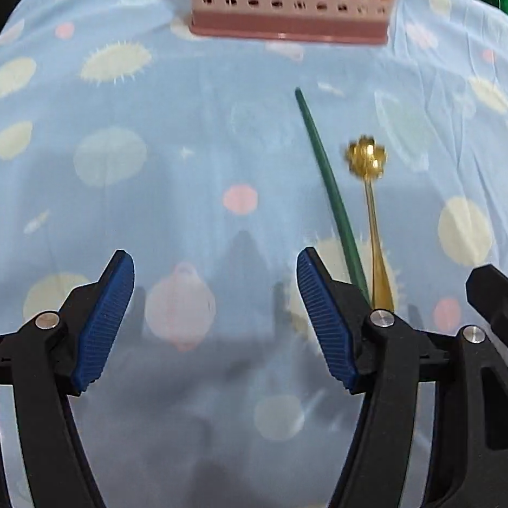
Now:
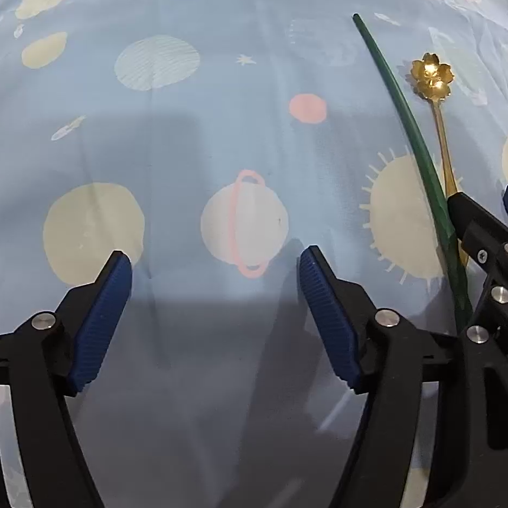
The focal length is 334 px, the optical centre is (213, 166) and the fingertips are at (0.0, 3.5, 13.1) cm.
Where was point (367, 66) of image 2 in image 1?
[303, 148]
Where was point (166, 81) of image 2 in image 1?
[117, 177]
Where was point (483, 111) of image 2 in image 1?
[422, 177]
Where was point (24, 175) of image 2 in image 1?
[3, 263]
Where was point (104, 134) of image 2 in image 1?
[66, 229]
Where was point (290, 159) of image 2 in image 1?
[220, 251]
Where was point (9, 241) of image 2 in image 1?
out of view
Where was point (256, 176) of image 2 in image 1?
[190, 268]
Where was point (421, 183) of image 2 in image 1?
[344, 264]
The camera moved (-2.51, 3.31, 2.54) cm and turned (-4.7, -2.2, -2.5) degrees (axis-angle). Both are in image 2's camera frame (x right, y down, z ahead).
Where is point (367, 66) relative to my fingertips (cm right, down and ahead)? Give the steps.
Match in image 1: (303, 148)
Lens distortion: too large to triangulate
Depth by eye ≈ 17.3 cm
Right of the camera ≈ 8.9 cm
Down from the camera ≈ -5.8 cm
Offset = (right, down, depth) - fingertips = (8.9, -5.8, 17.3) - (0.0, 3.5, 13.1) = (8.9, -9.3, 4.2) cm
Is that point where the fingertips would close? no
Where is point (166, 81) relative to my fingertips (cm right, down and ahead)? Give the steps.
Match in image 1: (117, 177)
Lens distortion: small
Corrected for the turn = (117, 177) rotated by (4.7, 2.2, 2.5) degrees = (131, 146)
Shift in y = 146 - 81 = 65 px
Pixels from centre = 146 - 166 = -20 px
Depth = (focal length × move down - pixels from centre × move ahead) / shift = (334 × 3.31 - (-20) × 2.54) / 65 = (1105.54 - (-50.8)) / 65 = 1156.34 / 65 = 17.8 cm
Right of the camera ≈ -2.6 cm
Down from the camera ≈ -4.7 cm
Offset = (right, down, depth) - fingertips = (-2.6, -4.7, 17.8) - (0.0, 3.5, 13.1) = (-2.6, -8.2, 4.7) cm
Is that point where the fingertips would close? no
